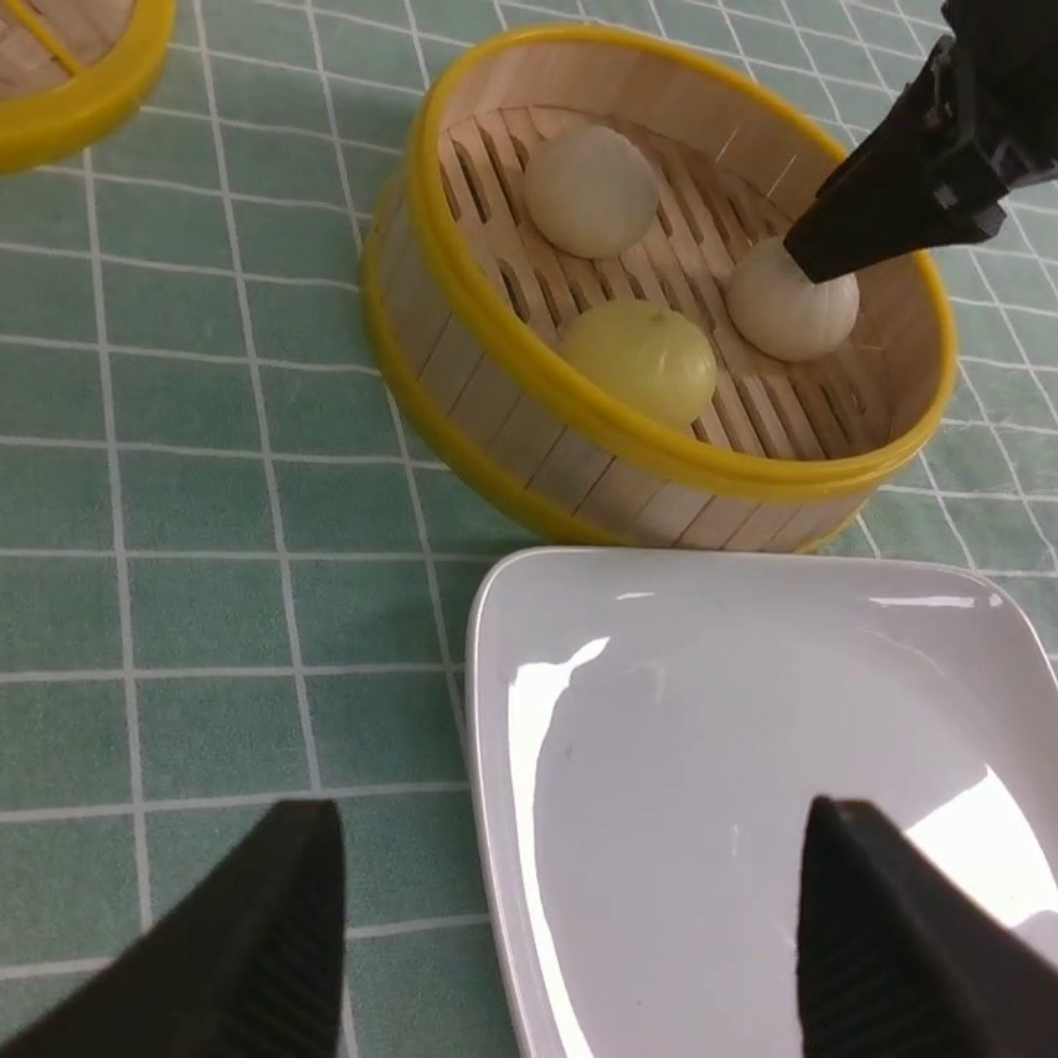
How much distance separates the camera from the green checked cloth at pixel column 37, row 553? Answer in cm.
38.5 cm
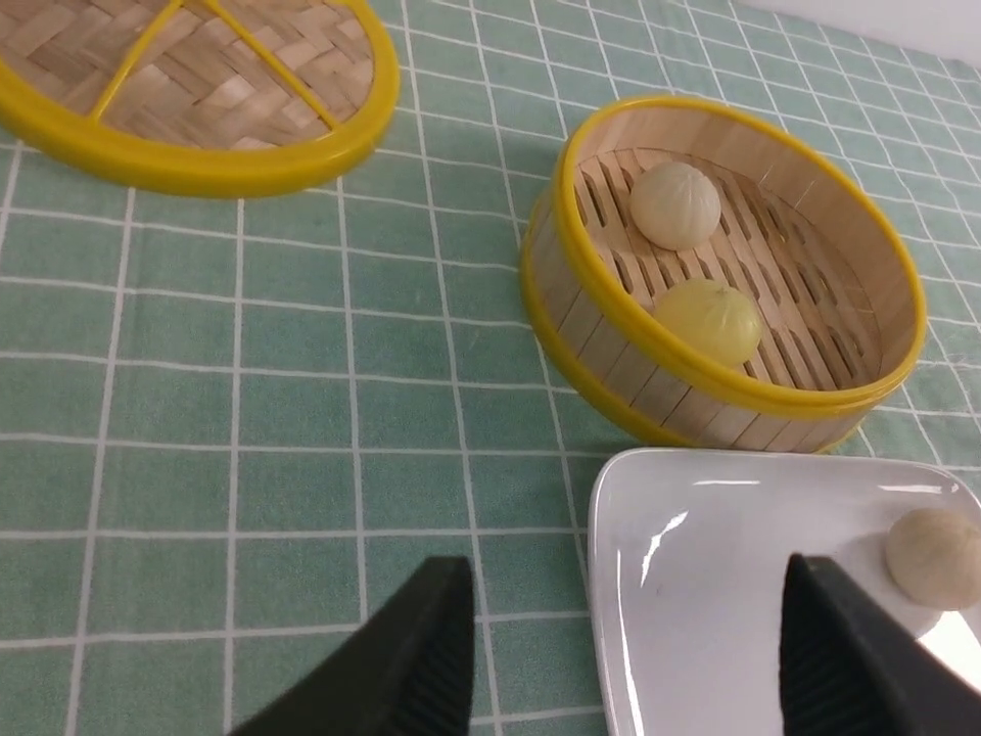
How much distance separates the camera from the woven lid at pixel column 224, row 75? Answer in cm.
47.1 cm
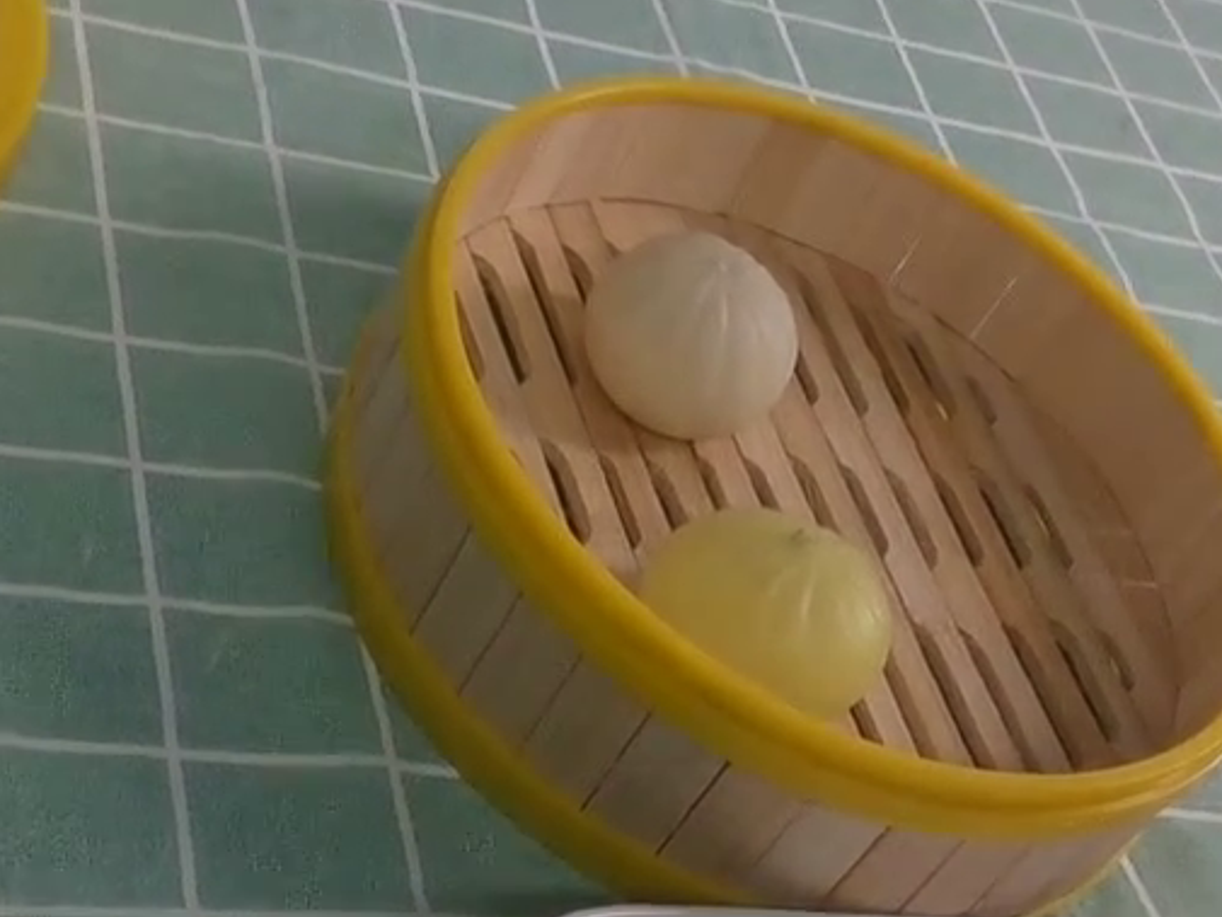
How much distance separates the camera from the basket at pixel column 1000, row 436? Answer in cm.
58.4 cm
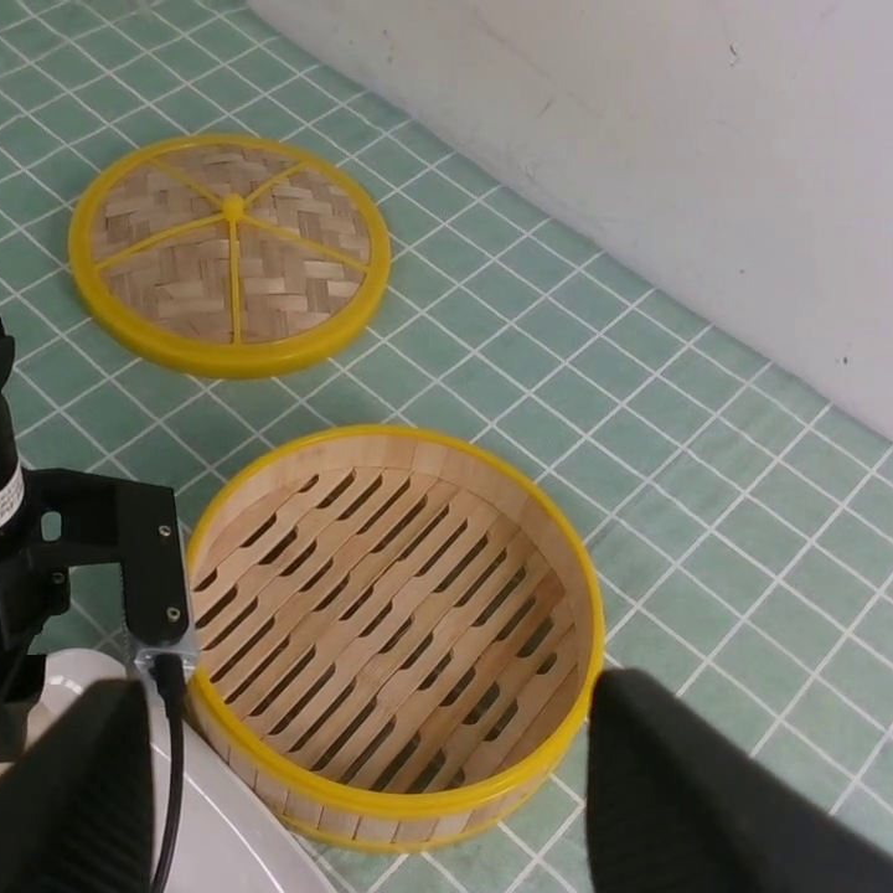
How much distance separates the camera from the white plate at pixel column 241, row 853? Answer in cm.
55.3 cm
